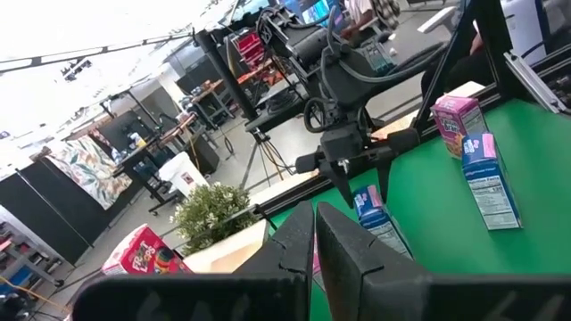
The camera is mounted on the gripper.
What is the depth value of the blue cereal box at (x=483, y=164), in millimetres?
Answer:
358 millimetres
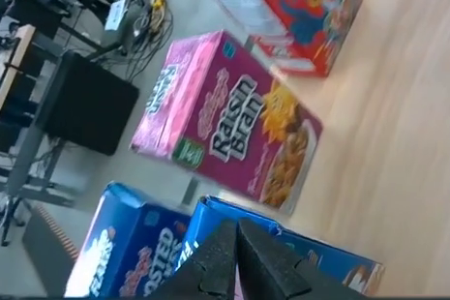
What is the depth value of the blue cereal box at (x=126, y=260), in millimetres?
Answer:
154 millimetres
